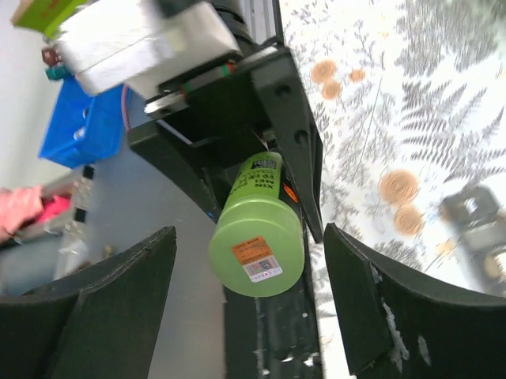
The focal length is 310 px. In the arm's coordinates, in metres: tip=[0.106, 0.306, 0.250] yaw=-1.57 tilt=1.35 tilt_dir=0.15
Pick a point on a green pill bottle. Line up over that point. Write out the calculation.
Green pill bottle: pixel (257, 241)
Going straight down, the gripper lands at: (250, 232)
Error right in the picture: about 0.001 m
Error up in the picture: about -0.003 m
Picture right, in the arm's axes = (cos(yaw), sin(yaw)) = (cos(-1.57), sin(-1.57)) = (0.001, -1.000)
Picture up, in the arm's axes = (-sin(yaw), cos(yaw)) = (1.000, 0.001)
Move = error right * picture right + error up * picture up = 0.001 * (0.001, -1.000) + (-0.003) * (1.000, 0.001) = (-0.003, -0.001) m
Target = tip + move = (0.106, 0.306) + (-0.003, -0.001) = (0.103, 0.305) m
Length of the move = sqrt((-0.003)^2 + (-0.001)^2) = 0.003 m
Lined up before moving (within 0.02 m)? 0.003 < 0.02, so yes
